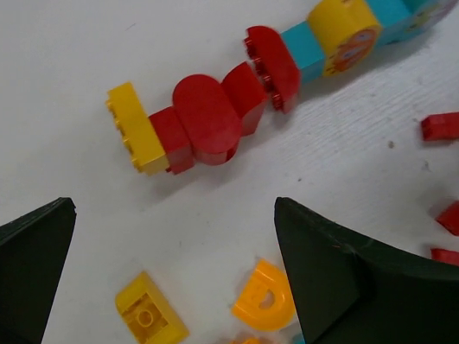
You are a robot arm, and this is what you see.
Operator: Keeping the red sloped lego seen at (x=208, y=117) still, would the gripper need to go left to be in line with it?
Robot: no
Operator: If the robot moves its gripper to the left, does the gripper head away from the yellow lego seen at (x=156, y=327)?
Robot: no
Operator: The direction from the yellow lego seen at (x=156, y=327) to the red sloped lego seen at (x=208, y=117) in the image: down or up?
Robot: up
